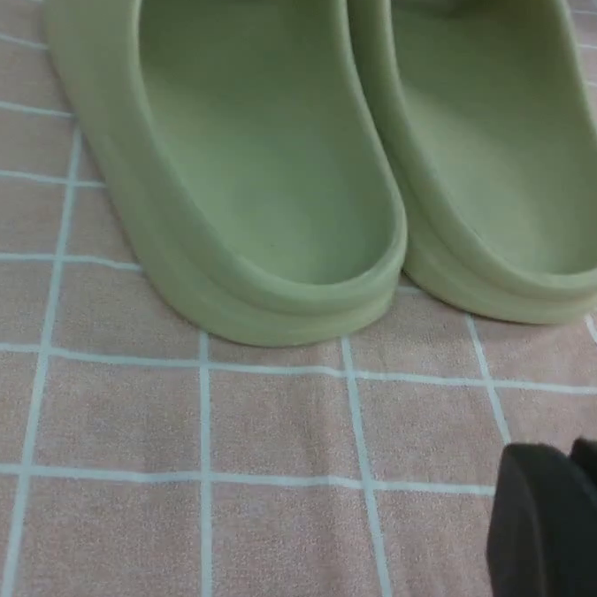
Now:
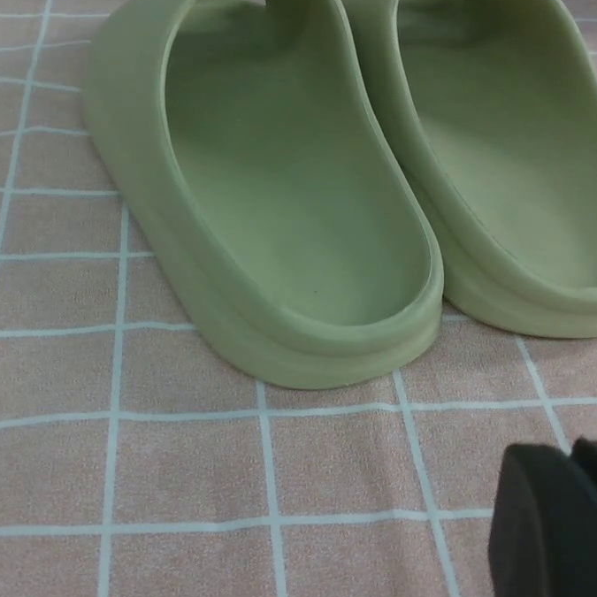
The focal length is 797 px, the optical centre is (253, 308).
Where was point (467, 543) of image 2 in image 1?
[399, 515]
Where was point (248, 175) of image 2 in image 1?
[212, 116]
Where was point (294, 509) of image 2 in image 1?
[226, 467]
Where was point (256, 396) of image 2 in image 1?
[198, 346]
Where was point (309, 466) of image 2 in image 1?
[247, 424]
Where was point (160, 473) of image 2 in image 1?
[89, 416]
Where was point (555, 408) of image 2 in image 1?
[497, 389]
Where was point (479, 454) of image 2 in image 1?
[419, 427]
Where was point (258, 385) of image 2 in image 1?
[202, 335]
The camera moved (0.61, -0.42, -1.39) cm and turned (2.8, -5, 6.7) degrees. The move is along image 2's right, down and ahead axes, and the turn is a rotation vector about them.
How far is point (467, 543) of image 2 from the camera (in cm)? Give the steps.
Same point in image 1: (399, 515)
Lens distortion: small
Without the rotation = (399, 515) rotated by (-2.8, 5, -6.7) degrees = (501, 539)
Parallax in x = 501 − 467 = 34 px
Pixels from centre = 501 − 253 = 248 px
Depth = (focal length × move right − pixels from centre × move ahead) ÷ parallax = (797 × 0.61 − 248 × (-1.39)) ÷ 34 = (486.17 − (-344.72)) ÷ 34 = 830.89 ÷ 34 = 24.4 cm
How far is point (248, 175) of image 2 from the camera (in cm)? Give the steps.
Same point in image 1: (212, 116)
Lens distortion: small
Without the rotation = (212, 116) rotated by (-2.8, 5, -6.7) degrees = (262, 159)
Parallax in y = 159 − 175 = -16 px
Pixels from centre = 159 − 308 = -149 px
Depth = (focal length × move down − pixels from centre × move ahead) ÷ parallax = (797 × (-0.42) − (-149) × (-1.39)) ÷ (-16) = (-334.74 − 207.11) ÷ (-16) = -541.85 ÷ (-16) = 33.9 cm
